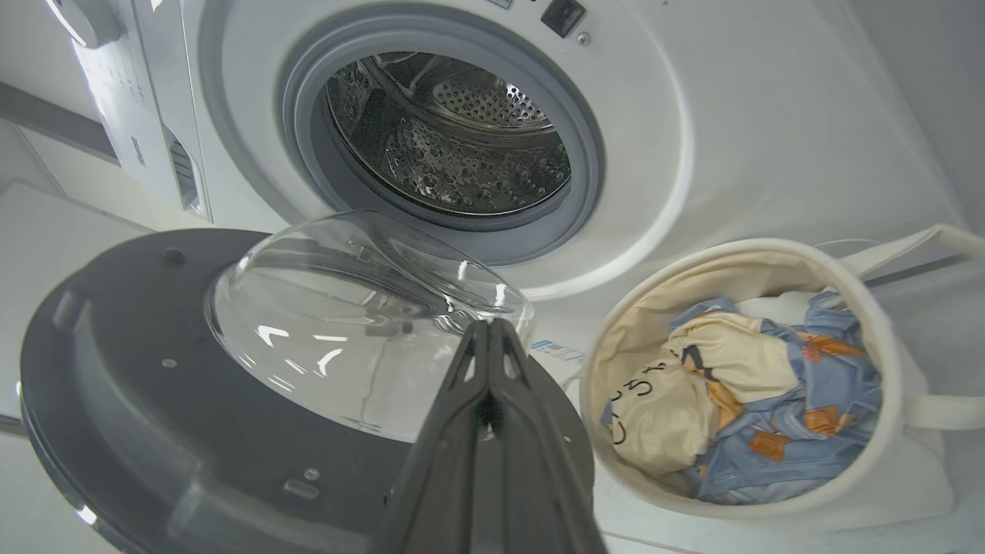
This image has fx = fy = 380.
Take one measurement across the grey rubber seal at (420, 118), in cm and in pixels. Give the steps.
Real span ≈ 29.8 cm
Edges: (285, 70), (601, 182)
Span in the image = sqrt((601 - 285)^2 + (182 - 70)^2) = 335 px
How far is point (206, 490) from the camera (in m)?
0.158
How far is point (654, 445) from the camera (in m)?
0.396
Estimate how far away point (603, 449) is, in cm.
41.2
